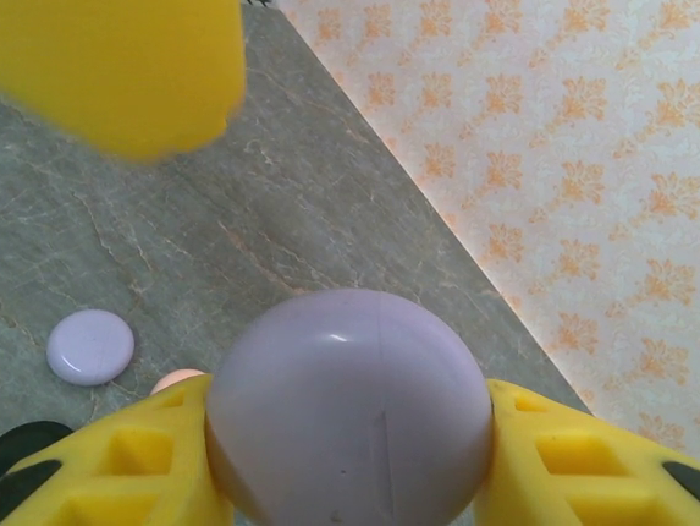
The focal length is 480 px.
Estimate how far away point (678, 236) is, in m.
0.507
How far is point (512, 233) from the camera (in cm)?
62.2
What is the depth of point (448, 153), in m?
0.657
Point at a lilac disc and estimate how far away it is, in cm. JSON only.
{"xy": [91, 343], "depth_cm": 29.7}
